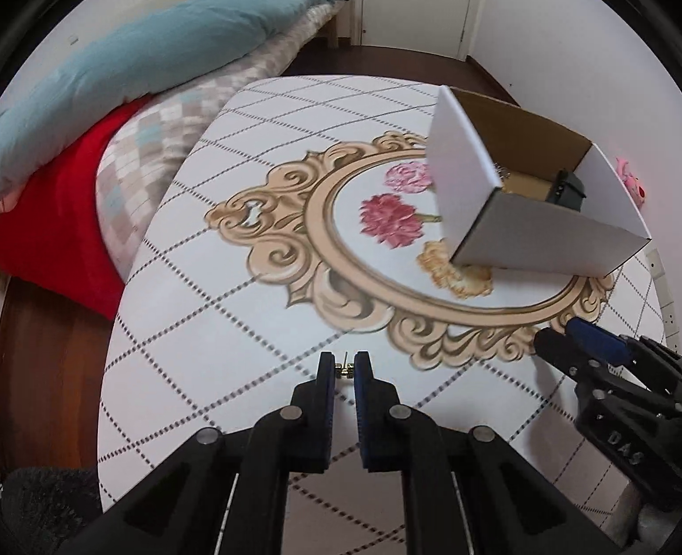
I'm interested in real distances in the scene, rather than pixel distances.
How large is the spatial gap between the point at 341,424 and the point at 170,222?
19.2 cm

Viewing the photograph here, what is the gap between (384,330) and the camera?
148 millimetres

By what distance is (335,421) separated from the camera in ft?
0.42

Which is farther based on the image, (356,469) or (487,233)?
(487,233)

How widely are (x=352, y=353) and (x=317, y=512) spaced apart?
0.09 m

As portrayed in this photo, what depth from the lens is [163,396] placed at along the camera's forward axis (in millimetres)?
127

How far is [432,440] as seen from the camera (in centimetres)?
6.2

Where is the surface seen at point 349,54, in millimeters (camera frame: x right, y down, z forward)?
(58, -1554, 1420)

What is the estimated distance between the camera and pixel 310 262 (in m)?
0.17

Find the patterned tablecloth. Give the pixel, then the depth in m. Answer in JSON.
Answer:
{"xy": [198, 342], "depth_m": 0.143}

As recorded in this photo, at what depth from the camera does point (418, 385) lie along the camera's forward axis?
0.13 meters

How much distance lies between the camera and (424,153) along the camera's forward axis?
0.720 ft

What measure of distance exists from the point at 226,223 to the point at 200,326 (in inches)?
3.02

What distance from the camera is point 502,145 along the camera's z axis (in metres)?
0.19

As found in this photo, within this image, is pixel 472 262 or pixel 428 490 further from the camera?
pixel 472 262

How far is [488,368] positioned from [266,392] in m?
0.13

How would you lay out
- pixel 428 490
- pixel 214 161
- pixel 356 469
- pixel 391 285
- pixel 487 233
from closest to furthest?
1. pixel 428 490
2. pixel 356 469
3. pixel 487 233
4. pixel 391 285
5. pixel 214 161

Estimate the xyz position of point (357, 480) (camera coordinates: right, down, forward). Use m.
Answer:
(0.009, 0.104, 0.111)
